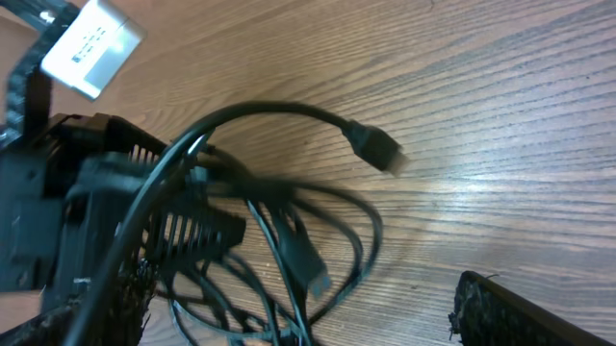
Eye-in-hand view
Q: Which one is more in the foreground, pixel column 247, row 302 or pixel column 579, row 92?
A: The closer one is pixel column 579, row 92.
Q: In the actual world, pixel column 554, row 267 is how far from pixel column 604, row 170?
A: That's roughly 7.4 cm.
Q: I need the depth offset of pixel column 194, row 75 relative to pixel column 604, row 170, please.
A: The gap is 21.8 cm.
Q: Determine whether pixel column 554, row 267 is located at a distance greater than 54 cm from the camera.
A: no
